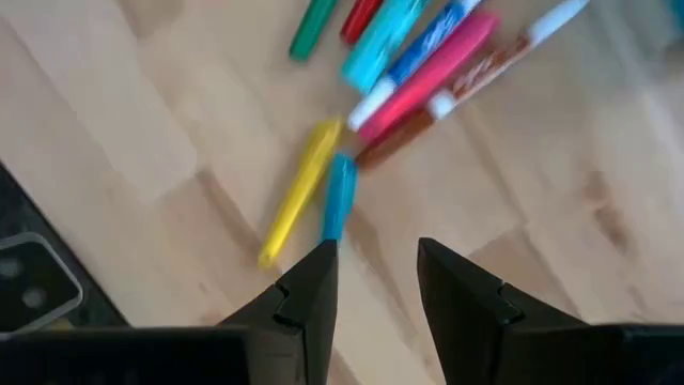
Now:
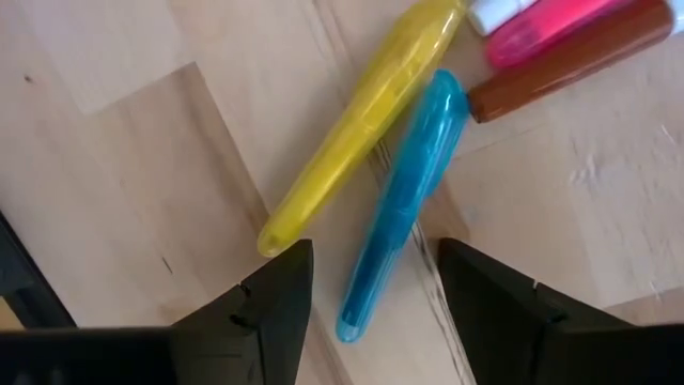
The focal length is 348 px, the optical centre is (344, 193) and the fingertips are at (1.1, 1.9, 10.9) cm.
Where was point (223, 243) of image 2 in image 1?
[237, 267]
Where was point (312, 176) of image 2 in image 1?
[284, 214]
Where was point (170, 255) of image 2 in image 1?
[204, 281]
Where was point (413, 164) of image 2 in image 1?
[335, 198]
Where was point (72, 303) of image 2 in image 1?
[140, 322]
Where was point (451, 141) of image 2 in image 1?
[351, 184]
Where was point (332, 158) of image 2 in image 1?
[292, 202]
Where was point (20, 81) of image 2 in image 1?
[105, 192]
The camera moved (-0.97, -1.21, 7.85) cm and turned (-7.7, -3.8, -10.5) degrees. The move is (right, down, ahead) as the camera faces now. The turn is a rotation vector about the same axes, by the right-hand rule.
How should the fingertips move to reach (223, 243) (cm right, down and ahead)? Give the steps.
In image 1: (237, 267)
Lens distortion: small
With the camera's turn undone = (237, 267) rotated by (7.7, 3.8, 10.5) degrees = (256, 201)
Shift in y = 201 - 243 = -42 px
Pixels from centre = 201 - 193 = 8 px
Depth = (focal length * move down - pixels from centre * move ahead) / shift = (348 * (-1.21) - 8 * 7.85) / (-42) = (-421.08 - 62.8) / (-42) = -483.88 / (-42) = 11.5 cm
Right of the camera = (x - centre x) * depth / focal length = (223 - 344) * 11.5 / 348 = -4.0 cm
Down from the camera = (y - centre y) * depth / focal length = (243 - 193) * 11.5 / 348 = 1.7 cm
Offset = (right, down, depth) - fingertips = (-4.0, 1.7, 11.5) - (1.1, 1.9, 10.9) = (-5.1, -0.2, 0.6) cm
Is that point where the fingertips would close? no
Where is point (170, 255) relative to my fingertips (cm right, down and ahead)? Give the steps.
In image 1: (204, 281)
Lens distortion: small
With the camera's turn undone = (204, 281) rotated by (7.7, 3.8, 10.5) degrees = (224, 208)
Shift in x = 224 - 170 = 54 px
Pixels from centre = 224 - 344 = -120 px
Depth = (focal length * move right - pixels from centre * move ahead) / shift = (348 * (-0.97) - (-120) * 7.85) / 54 = (-337.56 - (-942)) / 54 = 604.44 / 54 = 11.2 cm
Right of the camera = (x - centre x) * depth / focal length = (170 - 344) * 11.2 / 348 = -5.6 cm
Down from the camera = (y - centre y) * depth / focal length = (255 - 193) * 11.2 / 348 = 2.0 cm
Offset = (right, down, depth) - fingertips = (-5.6, 2.0, 11.2) - (1.1, 1.9, 10.9) = (-6.7, 0.1, 0.3) cm
Is that point where the fingertips would close? no
